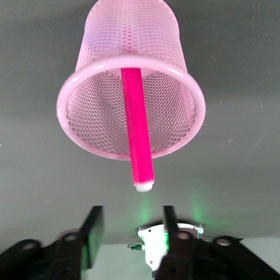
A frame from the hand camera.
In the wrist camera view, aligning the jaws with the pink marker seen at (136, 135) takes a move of 0 cm to the right and 7 cm up.
